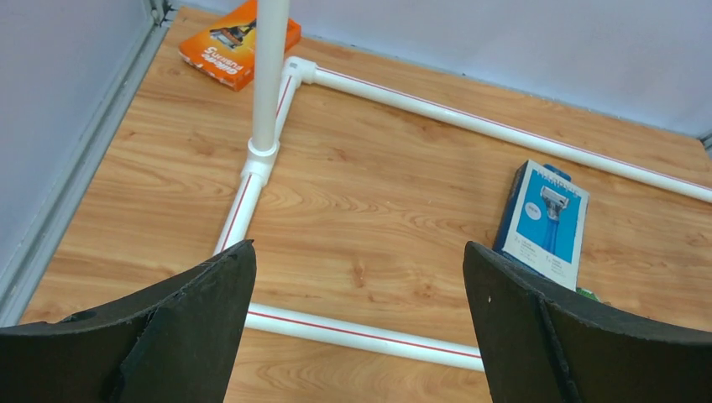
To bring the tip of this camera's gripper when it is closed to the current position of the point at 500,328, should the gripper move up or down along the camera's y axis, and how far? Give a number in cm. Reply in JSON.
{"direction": "down", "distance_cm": 2.0}

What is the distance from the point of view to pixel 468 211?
0.54 meters

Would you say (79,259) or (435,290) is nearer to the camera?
(79,259)

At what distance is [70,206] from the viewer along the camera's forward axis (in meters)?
0.41

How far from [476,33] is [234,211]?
532 mm

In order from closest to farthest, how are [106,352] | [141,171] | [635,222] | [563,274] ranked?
[106,352], [141,171], [563,274], [635,222]

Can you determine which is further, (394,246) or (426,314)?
(394,246)

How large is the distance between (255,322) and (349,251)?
0.14 m

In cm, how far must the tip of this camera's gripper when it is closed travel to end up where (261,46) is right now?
24.5

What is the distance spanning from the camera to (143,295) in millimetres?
88

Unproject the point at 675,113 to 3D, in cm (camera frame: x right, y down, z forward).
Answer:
(68.9, -20.1, 78.9)

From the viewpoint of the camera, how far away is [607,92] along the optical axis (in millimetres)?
750

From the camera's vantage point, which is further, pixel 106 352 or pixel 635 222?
pixel 635 222

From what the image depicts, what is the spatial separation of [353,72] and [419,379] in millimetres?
484

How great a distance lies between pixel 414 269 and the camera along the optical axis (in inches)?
18.43

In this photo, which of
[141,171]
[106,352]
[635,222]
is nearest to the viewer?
[106,352]

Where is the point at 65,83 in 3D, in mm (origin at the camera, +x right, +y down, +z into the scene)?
(-355, -145, 428)

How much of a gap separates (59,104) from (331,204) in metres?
0.34

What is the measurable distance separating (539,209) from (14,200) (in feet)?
2.14

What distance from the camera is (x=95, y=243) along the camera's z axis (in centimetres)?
38.4

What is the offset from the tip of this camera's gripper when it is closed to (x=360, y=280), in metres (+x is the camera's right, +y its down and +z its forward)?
(-0.001, 0.075, 0.293)

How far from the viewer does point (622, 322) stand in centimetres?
7.3

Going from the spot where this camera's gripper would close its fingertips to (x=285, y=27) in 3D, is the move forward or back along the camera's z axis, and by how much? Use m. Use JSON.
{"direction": "forward", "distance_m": 0.161}

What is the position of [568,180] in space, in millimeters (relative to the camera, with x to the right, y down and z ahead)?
(342, -40, 601)

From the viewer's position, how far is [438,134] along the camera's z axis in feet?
1.98

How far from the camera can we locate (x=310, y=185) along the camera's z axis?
490mm

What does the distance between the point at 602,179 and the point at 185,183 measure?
27.22 inches
